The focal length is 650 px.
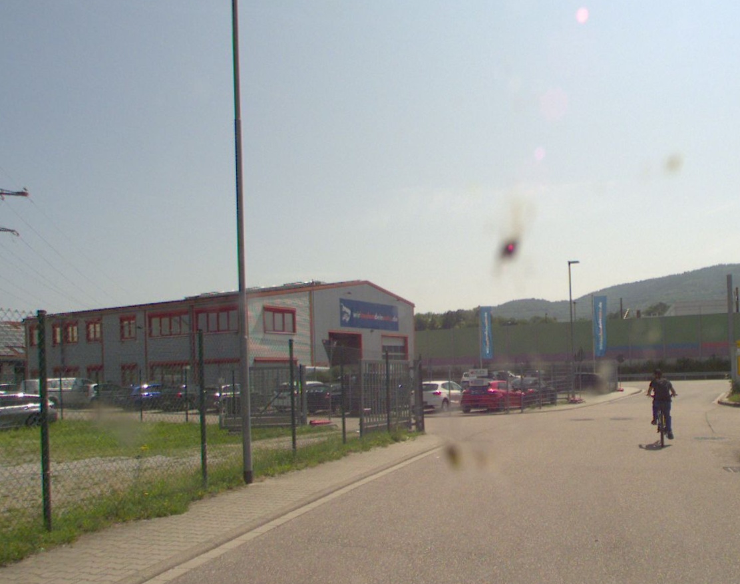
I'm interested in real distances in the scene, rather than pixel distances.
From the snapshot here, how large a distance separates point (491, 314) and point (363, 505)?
5555cm

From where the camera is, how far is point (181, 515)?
697 cm

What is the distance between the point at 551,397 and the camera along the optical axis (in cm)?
3037

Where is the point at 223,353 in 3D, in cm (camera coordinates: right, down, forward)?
(-879, 391, 4179)

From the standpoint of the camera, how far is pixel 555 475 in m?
9.02

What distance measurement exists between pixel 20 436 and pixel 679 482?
21.7 metres

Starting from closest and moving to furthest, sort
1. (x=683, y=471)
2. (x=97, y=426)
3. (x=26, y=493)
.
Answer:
(x=683, y=471)
(x=26, y=493)
(x=97, y=426)

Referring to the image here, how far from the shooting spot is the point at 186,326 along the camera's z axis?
48.3m

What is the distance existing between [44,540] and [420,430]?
12.0m

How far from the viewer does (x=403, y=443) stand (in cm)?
1394

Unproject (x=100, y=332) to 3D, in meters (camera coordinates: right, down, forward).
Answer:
(-18.23, 3.01, 48.36)

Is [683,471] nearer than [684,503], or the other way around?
[684,503]

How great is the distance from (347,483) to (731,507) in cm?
497

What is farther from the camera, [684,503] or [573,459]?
[573,459]

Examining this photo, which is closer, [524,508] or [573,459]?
[524,508]

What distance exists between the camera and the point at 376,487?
28.1 feet

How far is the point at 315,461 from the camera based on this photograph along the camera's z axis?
1077 cm

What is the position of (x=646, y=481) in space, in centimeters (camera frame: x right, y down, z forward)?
(386, 259, 829)

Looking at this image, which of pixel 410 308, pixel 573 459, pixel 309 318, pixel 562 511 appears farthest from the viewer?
pixel 410 308

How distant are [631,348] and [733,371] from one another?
37261 millimetres

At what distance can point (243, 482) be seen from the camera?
887 centimetres

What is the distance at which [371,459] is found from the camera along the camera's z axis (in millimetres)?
11257

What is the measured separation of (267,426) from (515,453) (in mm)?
11199
